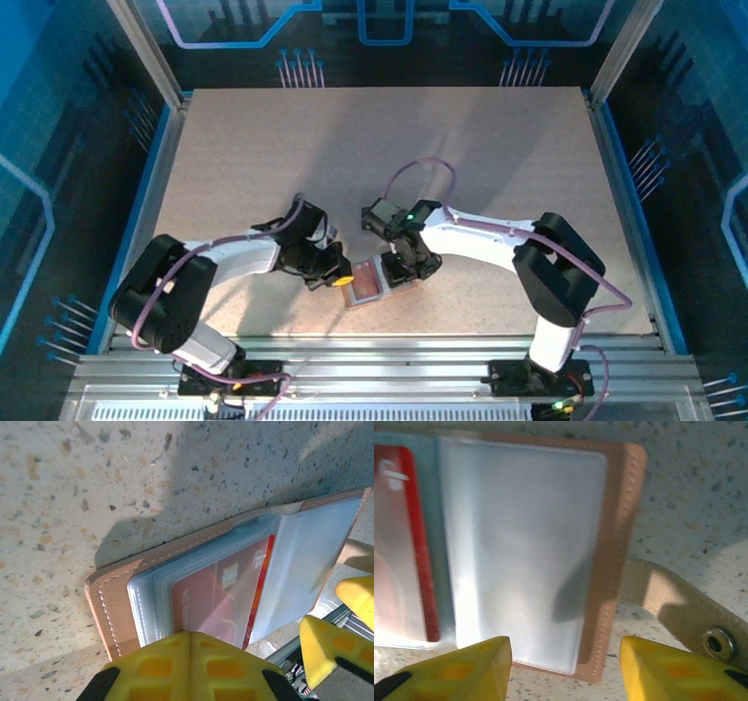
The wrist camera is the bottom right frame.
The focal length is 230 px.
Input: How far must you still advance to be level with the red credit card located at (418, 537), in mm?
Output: The red credit card located at (418, 537) is 17 mm ahead.
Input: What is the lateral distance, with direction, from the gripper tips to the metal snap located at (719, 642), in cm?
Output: For the metal snap located at (719, 642): 5 cm to the right.
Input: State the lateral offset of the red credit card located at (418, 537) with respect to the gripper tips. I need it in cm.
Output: My estimate is 6 cm to the left.
